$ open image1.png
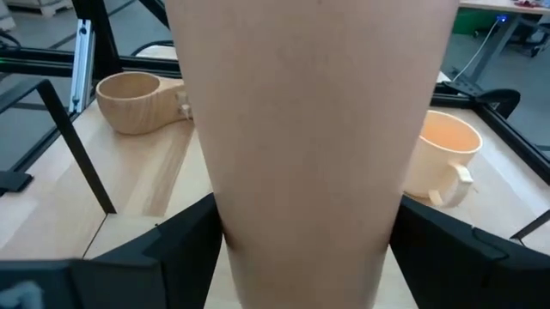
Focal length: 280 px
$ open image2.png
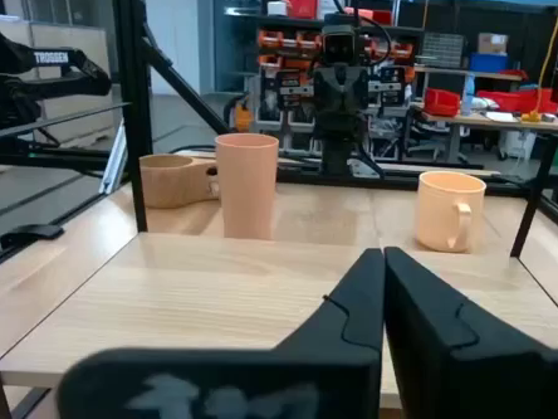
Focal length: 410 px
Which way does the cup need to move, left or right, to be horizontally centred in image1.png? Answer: left
